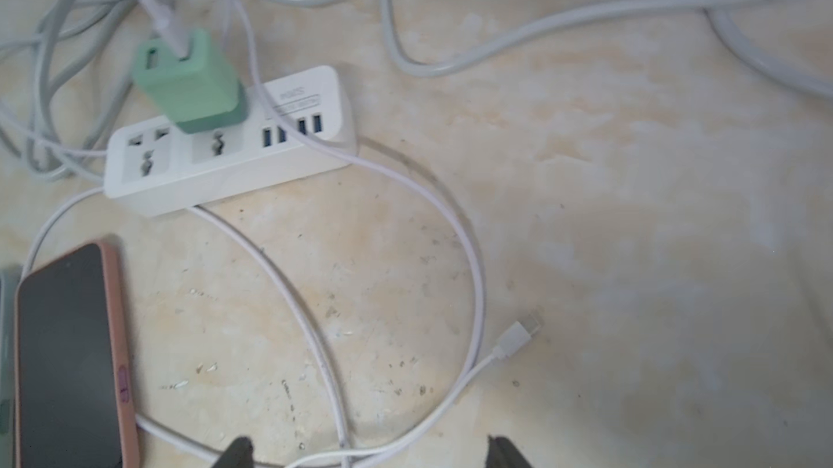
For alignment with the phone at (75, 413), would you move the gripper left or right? left
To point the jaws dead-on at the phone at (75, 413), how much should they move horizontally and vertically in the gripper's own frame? left: 7.1 inches; down: 4.6 inches
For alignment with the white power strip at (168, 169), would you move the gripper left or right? left
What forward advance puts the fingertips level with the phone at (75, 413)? approximately 3.7 inches
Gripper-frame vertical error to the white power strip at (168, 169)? up: 0.2 inches
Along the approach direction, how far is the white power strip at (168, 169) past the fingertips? approximately 6.3 inches
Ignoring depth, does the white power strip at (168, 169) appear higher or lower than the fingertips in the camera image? higher
